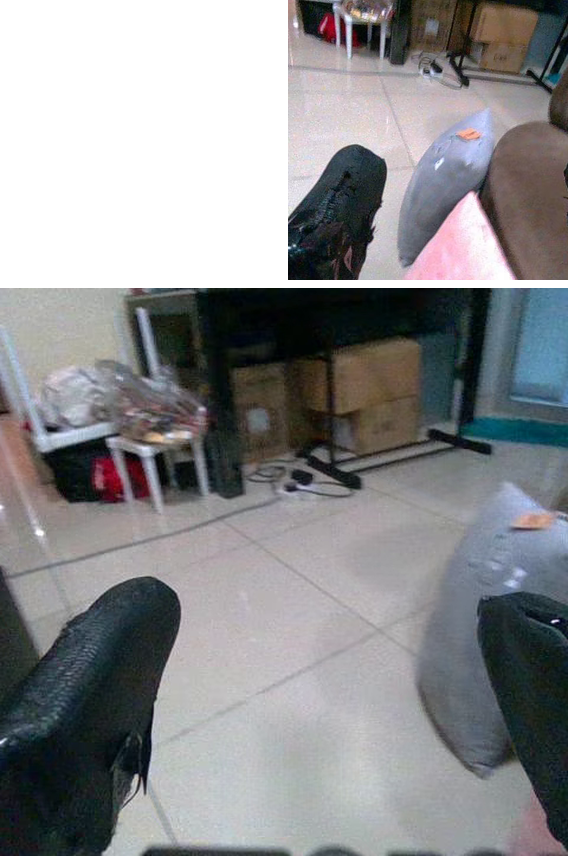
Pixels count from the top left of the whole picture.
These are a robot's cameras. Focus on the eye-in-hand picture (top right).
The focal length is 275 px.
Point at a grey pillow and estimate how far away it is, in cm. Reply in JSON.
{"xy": [442, 174], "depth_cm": 57.0}
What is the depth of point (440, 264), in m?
0.429
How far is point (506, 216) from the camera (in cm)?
46.6
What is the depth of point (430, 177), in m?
0.597
